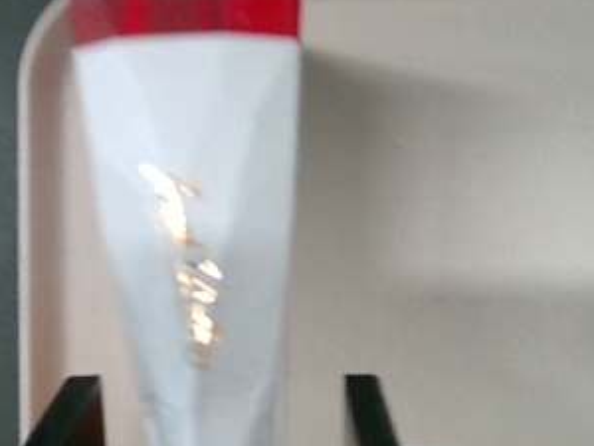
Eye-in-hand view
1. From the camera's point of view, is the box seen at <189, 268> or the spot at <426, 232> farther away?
The spot at <426, 232>
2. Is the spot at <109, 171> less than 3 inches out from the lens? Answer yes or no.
No
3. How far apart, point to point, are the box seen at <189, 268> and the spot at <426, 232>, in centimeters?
~12.6 centimeters
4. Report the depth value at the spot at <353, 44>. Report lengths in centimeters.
~22.7 centimeters
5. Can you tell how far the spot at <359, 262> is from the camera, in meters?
~0.229 meters
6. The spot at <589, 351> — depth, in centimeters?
~23.0 centimeters
